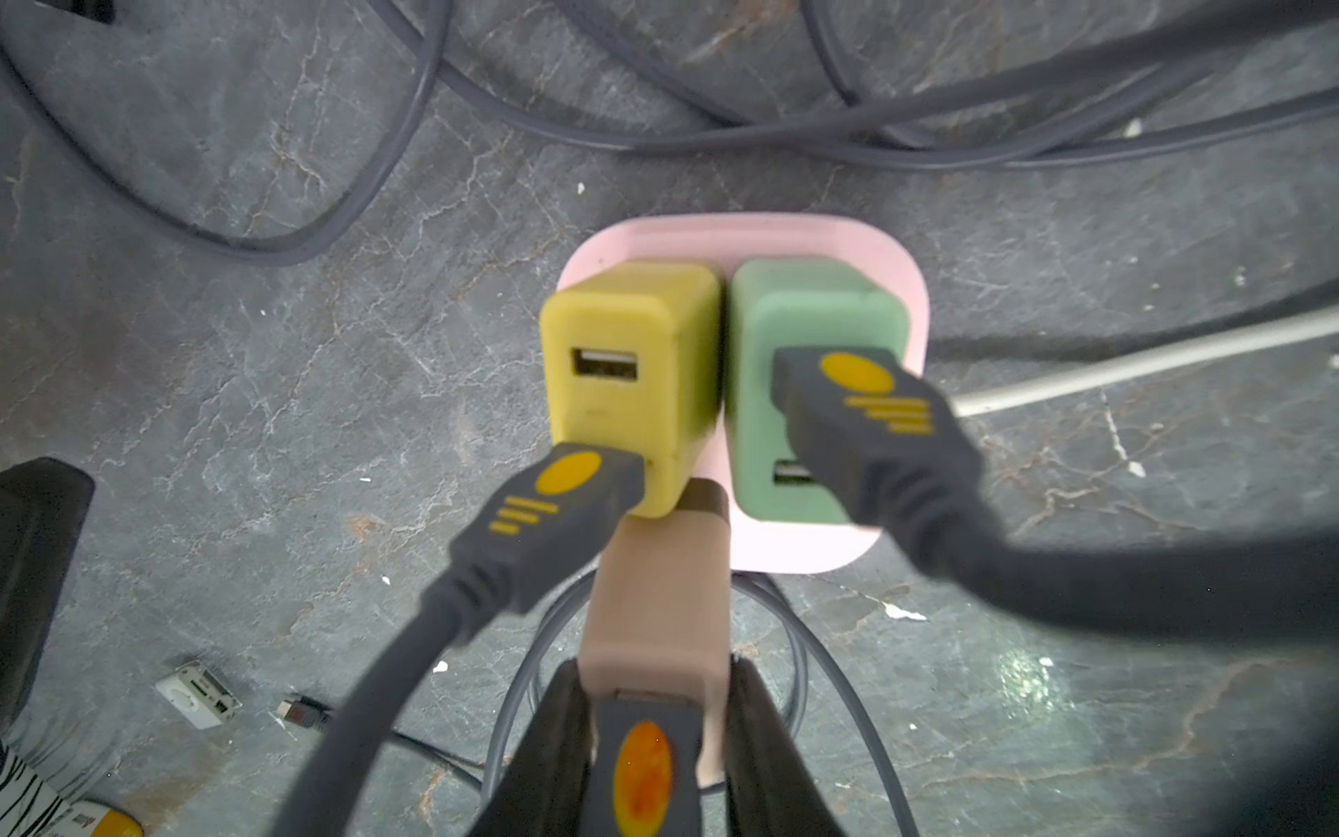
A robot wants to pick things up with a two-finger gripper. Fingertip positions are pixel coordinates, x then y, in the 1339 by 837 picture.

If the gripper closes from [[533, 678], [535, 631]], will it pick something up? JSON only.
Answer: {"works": false, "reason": "too_narrow"}

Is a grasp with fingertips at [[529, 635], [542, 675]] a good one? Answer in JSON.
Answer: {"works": false, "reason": "too_narrow"}

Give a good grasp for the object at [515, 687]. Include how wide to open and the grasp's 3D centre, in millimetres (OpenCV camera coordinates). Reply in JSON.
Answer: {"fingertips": [[506, 639], [562, 671]], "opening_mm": 29, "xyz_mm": [-55, 101, 213]}

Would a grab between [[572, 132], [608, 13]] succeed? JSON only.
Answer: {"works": false, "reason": "misses"}

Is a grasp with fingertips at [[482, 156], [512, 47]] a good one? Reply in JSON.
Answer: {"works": true}

